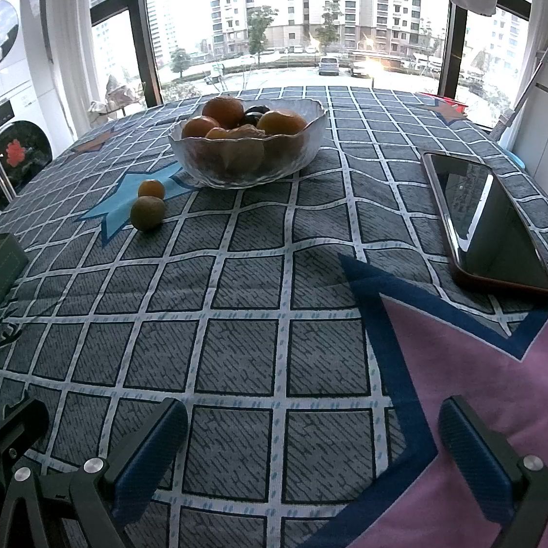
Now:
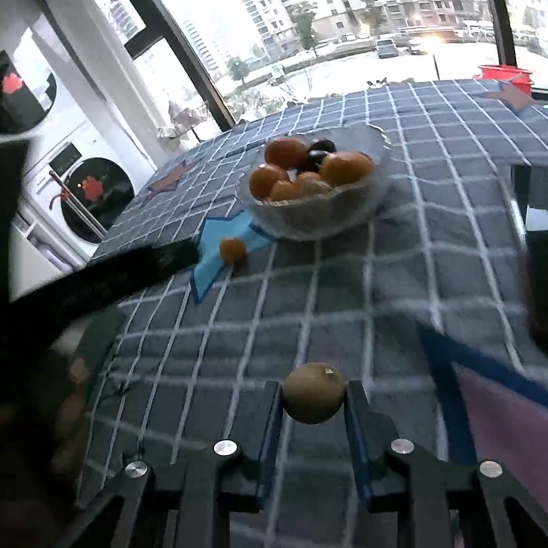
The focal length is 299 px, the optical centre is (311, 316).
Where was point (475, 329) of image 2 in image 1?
[400, 267]
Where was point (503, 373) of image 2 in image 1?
[432, 303]
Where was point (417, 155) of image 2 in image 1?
[345, 138]
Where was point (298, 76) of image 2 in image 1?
[235, 78]
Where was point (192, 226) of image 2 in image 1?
[111, 179]
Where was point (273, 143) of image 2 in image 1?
[213, 100]
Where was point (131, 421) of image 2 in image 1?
[19, 368]
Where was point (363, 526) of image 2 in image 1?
[293, 476]
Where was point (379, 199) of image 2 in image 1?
[306, 162]
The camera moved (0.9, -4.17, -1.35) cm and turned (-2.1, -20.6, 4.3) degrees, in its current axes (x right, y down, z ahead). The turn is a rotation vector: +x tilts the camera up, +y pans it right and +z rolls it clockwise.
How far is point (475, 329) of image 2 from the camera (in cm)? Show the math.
In image 1: (400, 267)
Lens distortion: too large to triangulate
Estimated depth ≈ 13.3 cm
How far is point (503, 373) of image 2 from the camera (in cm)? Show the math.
In image 1: (432, 303)
Lens distortion: too large to triangulate
Estimated depth ≈ 11.5 cm
